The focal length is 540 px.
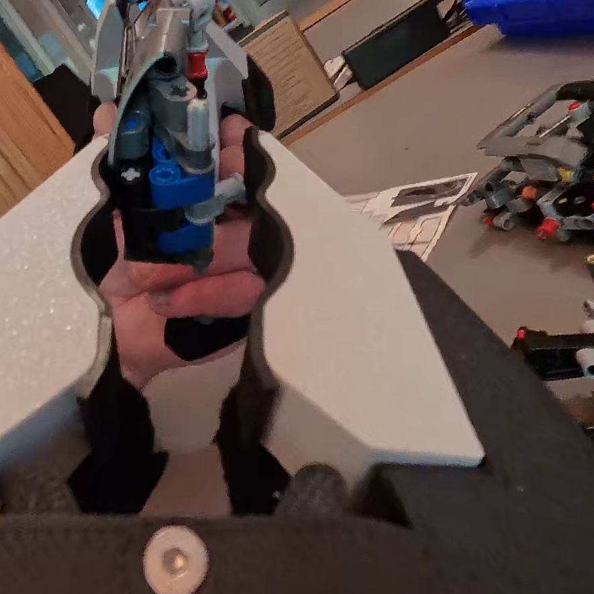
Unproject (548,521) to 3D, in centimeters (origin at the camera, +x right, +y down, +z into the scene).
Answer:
(2.4, 2.1, 6.9)

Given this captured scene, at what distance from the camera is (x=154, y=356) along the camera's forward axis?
28.2 cm

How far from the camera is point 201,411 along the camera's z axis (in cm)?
36.3

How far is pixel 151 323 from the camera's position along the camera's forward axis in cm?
26.9

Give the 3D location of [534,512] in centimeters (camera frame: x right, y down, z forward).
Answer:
(2.3, 2.1, 7.0)

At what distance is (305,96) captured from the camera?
2.419 ft

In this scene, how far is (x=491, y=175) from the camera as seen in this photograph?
0.346m

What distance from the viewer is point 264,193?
0.106 meters

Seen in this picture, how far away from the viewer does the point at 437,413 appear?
76mm

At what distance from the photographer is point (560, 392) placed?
0.833 ft

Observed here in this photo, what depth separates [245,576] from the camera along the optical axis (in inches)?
2.15
